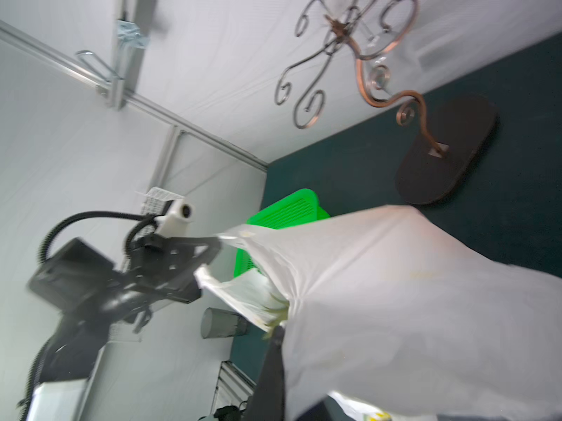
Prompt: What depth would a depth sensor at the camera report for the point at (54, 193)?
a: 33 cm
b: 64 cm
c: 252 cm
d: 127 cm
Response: b: 64 cm

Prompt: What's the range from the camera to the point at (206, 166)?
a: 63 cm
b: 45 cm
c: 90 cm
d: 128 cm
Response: c: 90 cm

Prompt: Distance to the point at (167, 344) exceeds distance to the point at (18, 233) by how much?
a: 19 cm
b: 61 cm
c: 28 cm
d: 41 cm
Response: a: 19 cm

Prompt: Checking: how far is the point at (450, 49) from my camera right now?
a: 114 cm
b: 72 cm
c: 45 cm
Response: c: 45 cm

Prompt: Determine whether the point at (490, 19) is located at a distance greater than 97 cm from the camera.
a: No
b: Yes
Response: a: No

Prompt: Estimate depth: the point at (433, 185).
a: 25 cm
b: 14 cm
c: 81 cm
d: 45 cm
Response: d: 45 cm

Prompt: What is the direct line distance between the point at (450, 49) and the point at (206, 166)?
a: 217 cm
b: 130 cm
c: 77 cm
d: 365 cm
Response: c: 77 cm

